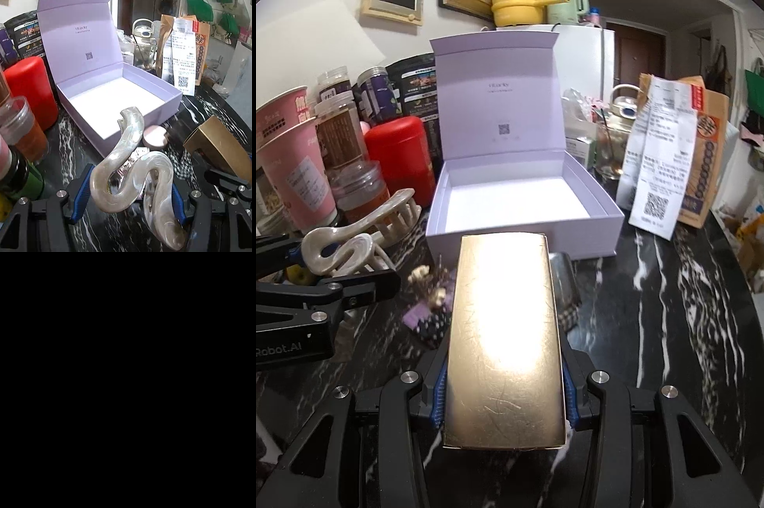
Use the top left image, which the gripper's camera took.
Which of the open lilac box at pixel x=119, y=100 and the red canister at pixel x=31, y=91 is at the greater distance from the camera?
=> The open lilac box.
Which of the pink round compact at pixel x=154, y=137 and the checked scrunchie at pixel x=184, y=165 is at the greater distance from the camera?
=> The pink round compact.
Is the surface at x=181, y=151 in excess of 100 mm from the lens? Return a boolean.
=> True
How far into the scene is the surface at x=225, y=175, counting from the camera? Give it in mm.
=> Approximately 100 mm.
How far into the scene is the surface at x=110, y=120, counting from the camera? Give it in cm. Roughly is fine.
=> Approximately 30 cm.
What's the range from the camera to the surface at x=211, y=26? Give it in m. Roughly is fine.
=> Approximately 1.50 m.
